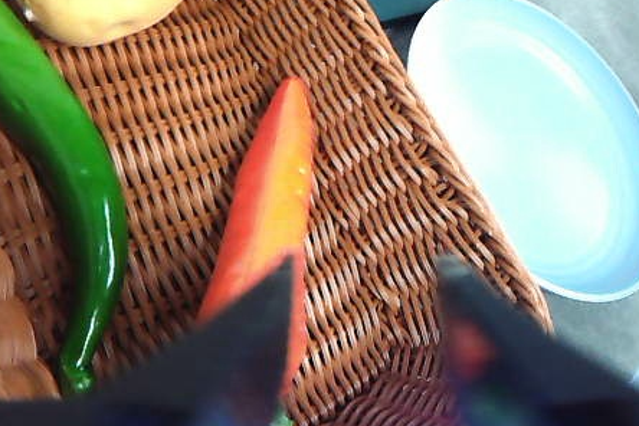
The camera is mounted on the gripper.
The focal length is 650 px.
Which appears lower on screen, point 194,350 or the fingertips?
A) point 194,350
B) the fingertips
A)
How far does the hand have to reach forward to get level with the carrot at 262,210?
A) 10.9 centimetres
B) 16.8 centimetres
A)
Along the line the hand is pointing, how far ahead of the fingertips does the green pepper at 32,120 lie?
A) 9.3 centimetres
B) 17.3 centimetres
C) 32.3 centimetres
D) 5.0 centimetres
A)
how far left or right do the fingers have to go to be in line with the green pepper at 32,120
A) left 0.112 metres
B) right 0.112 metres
A)
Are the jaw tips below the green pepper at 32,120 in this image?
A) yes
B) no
A)
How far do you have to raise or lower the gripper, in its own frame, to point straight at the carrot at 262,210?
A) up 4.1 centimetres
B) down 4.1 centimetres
B)
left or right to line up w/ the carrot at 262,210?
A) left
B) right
A)
